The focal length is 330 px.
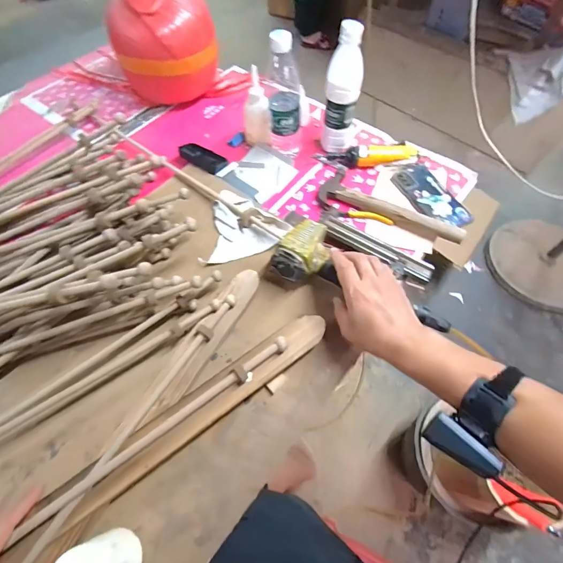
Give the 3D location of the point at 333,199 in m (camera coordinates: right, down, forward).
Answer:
(0.102, -0.161, 0.647)

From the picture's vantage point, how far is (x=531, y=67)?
1269 millimetres

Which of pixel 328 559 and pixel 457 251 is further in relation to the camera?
pixel 457 251

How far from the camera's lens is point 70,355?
496 mm

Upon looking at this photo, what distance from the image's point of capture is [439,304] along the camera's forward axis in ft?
3.931

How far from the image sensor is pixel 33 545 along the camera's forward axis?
0.351m

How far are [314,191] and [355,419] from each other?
0.725 metres

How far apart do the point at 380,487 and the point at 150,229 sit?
0.912m

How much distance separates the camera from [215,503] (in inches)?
15.77

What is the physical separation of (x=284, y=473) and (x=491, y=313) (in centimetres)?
88.8

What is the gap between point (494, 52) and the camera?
4.770 feet

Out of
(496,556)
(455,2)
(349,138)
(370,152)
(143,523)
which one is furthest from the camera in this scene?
(455,2)

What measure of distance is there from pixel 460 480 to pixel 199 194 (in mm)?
799

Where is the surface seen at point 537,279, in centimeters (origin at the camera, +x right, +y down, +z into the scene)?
(90.5, -0.9, 116.1)

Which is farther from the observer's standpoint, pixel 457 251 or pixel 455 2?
pixel 455 2

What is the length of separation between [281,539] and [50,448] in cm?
32.7

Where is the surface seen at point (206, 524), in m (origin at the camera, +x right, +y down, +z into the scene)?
(-0.090, 0.291, 0.392)

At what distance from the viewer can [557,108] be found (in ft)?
4.190

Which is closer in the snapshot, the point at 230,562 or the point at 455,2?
the point at 230,562

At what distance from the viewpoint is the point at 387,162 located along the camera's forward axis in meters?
0.651

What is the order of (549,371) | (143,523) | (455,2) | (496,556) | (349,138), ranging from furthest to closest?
(455,2) → (549,371) → (496,556) → (349,138) → (143,523)

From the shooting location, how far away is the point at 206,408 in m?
0.420

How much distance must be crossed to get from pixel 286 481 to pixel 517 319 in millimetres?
927
